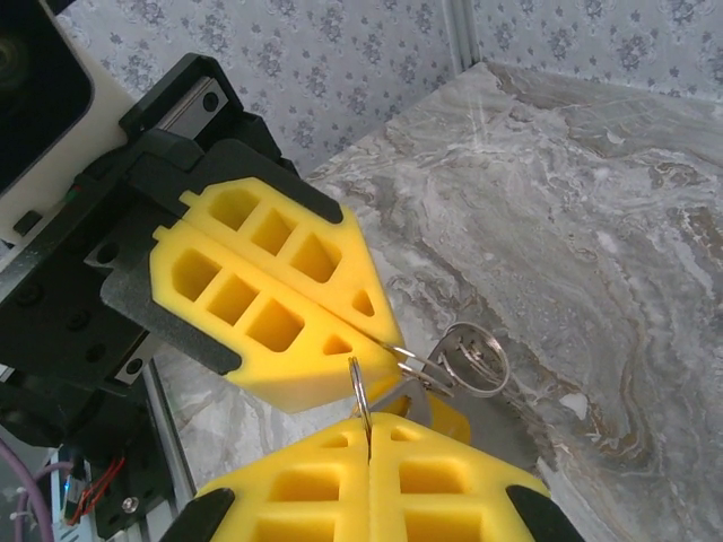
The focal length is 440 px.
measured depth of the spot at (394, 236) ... 21.3 in
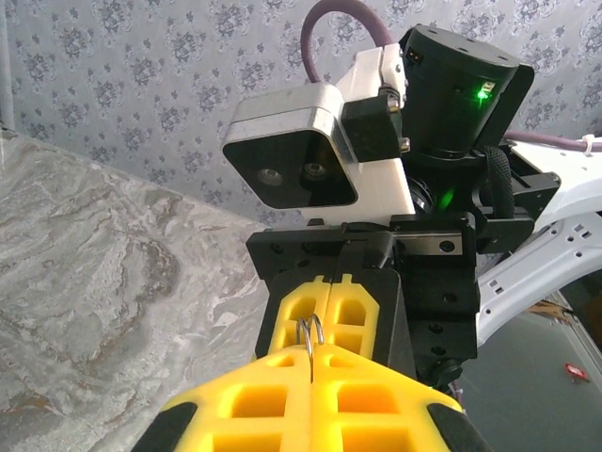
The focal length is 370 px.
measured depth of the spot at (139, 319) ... 17.8 in
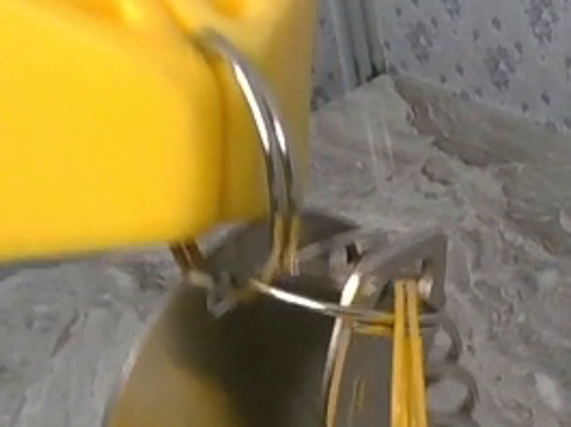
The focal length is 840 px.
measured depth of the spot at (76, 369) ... 25.2 in
